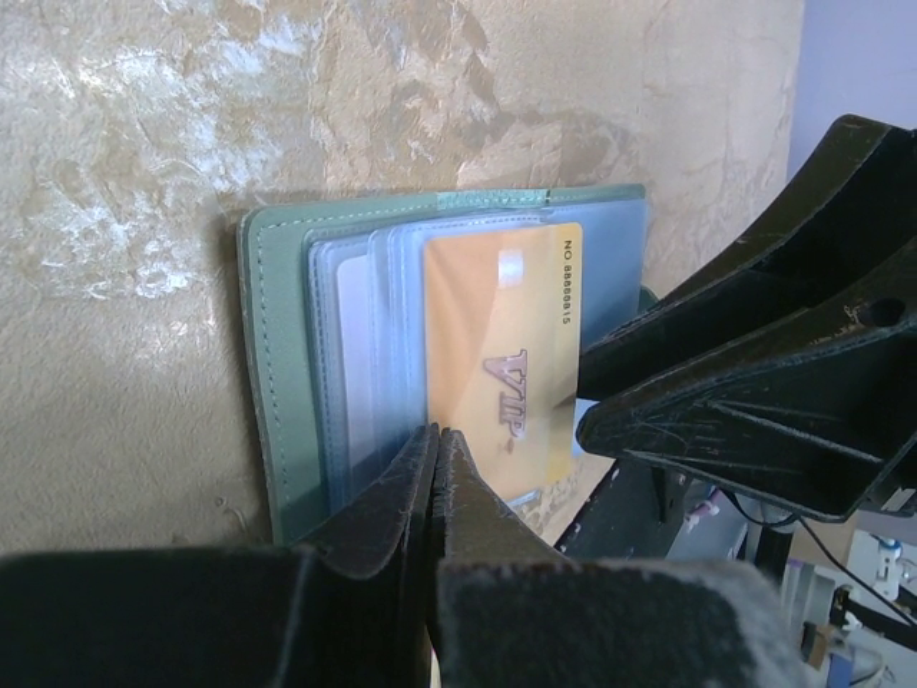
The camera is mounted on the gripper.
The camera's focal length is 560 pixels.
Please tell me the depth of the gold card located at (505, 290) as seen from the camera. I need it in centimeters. 14.9 centimeters
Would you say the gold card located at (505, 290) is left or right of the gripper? Right
